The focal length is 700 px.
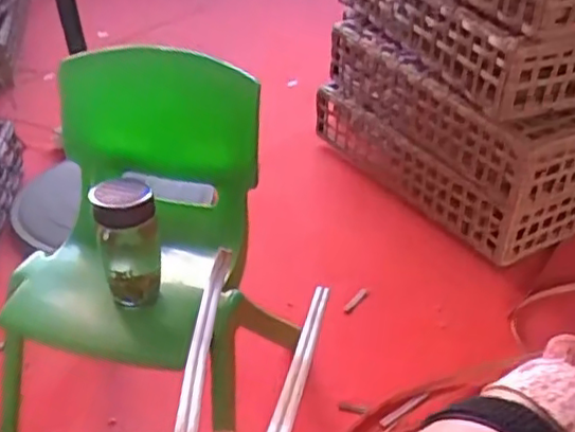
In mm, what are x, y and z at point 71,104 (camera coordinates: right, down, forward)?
(-326, -168, 1058)

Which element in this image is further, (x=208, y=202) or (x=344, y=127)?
(x=344, y=127)

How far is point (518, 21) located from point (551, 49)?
110 mm

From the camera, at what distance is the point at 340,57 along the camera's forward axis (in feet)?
6.823

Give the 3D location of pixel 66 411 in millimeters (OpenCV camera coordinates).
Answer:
(-365, 322, 1132)

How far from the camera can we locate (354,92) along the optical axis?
6.600 ft

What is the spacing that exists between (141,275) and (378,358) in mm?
596

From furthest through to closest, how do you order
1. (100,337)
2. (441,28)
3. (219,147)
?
1. (441,28)
2. (219,147)
3. (100,337)

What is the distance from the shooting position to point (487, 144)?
58.53 inches

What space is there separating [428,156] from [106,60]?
908 millimetres

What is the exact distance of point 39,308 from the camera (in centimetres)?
87.2

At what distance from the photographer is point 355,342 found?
136.2 cm

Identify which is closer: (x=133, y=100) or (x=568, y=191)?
(x=133, y=100)

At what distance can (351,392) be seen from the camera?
136.1 centimetres

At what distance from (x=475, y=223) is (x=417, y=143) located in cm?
28.9

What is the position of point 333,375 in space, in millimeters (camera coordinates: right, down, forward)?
(87, 306, 1341)

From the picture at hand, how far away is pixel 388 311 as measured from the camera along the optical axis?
1.412 meters

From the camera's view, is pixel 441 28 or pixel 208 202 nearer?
pixel 208 202

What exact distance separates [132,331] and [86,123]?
35.5 centimetres

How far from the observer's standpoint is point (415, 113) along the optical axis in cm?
174.5

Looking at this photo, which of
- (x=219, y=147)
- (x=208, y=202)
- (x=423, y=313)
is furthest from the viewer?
(x=423, y=313)

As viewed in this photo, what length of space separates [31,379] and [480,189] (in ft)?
3.241

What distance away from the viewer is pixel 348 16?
2.163 meters
